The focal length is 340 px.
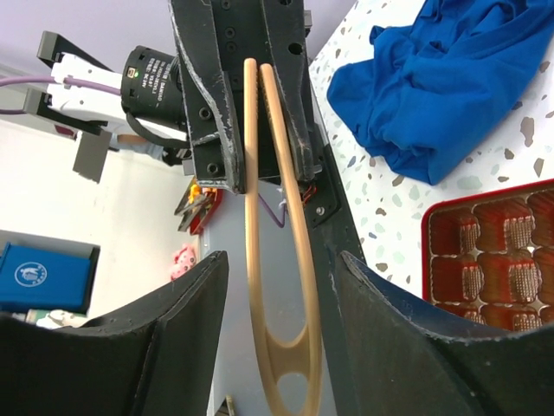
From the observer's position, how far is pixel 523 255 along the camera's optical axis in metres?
0.291

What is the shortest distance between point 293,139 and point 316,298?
5.9cm

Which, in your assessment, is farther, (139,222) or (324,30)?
(139,222)

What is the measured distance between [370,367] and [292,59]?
13.9 centimetres

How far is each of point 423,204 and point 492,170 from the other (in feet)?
0.273

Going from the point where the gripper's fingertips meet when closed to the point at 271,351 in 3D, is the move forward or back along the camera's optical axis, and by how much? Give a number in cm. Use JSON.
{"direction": "back", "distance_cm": 2.6}

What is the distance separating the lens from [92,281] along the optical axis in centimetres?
223.0

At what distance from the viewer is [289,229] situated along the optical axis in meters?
0.636

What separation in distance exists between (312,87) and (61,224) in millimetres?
2260

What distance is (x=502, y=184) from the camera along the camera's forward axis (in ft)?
1.089

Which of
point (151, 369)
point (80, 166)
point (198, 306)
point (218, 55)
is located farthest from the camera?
point (80, 166)

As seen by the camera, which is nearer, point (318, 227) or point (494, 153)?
point (494, 153)

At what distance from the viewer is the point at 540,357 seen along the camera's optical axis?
0.119 ft

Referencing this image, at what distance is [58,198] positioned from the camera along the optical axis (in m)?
2.338

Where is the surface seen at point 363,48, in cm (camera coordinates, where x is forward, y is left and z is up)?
(56.7, -13.4, 27.5)

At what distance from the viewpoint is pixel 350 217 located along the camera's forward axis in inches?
19.99

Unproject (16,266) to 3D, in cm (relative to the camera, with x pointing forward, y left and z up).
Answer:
(205.8, 163.4, -32.5)

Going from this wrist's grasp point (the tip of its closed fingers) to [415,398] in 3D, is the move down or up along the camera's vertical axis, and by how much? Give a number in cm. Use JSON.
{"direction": "down", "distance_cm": 1.7}

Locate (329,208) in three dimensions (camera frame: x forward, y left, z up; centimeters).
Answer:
(54.2, -7.2, 0.8)

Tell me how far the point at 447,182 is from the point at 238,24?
0.978 feet

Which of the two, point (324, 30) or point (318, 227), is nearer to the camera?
point (318, 227)

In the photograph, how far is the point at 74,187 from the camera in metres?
2.426

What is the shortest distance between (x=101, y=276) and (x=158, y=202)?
70.3 cm

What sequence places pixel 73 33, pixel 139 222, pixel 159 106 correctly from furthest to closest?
pixel 139 222, pixel 73 33, pixel 159 106

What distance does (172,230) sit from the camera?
263.7 centimetres

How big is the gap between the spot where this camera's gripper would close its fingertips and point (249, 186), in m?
0.040

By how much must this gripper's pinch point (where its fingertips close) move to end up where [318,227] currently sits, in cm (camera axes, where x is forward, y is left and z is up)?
(41.3, -5.8, -0.5)
